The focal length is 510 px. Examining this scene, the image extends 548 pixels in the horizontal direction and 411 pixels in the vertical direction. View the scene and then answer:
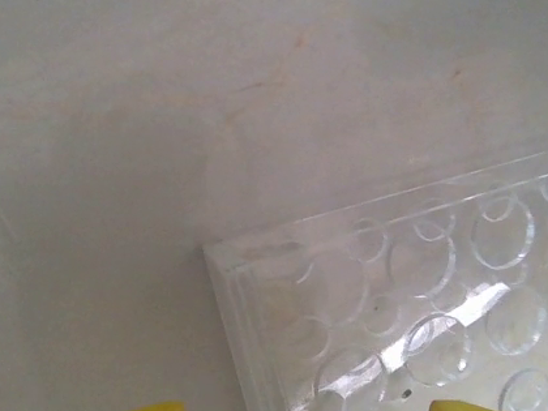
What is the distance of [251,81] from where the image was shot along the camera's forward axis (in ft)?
0.39

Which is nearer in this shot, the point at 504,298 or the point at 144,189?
the point at 144,189

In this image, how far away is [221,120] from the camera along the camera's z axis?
11.6 centimetres

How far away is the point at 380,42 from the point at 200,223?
6.1 centimetres

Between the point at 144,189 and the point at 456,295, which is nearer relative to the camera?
the point at 144,189

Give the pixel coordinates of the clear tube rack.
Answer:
[469,316]

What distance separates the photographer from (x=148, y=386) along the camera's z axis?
0.12 metres

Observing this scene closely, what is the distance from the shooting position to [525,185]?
0.14 metres

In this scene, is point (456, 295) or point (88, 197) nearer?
point (88, 197)

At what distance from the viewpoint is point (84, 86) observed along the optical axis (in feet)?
0.36

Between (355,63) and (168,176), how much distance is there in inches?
2.01

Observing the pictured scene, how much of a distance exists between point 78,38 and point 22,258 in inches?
1.84

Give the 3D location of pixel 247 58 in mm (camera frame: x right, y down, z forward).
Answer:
(-6, -33, 117)

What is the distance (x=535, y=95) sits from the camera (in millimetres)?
136

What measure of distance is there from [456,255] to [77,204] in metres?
0.09

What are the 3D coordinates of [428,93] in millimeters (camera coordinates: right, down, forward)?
(39, -28, 128)

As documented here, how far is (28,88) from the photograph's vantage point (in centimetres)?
10.7

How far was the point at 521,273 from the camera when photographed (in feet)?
0.46
